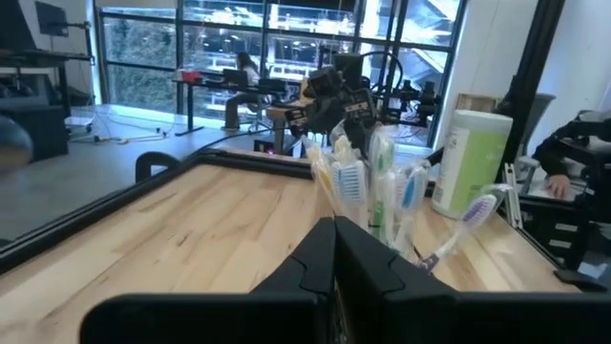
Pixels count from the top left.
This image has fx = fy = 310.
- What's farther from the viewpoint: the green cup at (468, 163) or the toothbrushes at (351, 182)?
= green cup
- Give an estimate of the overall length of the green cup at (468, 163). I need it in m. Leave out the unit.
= 0.207
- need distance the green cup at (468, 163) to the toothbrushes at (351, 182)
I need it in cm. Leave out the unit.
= 43.7
